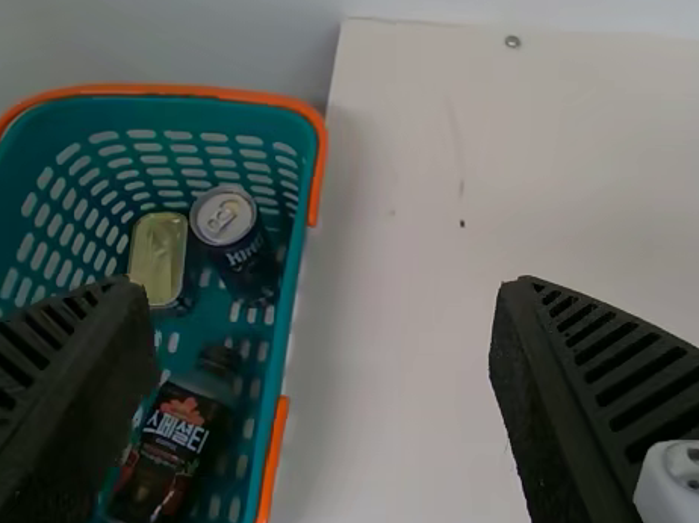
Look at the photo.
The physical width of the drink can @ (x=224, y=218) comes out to 5.0cm.
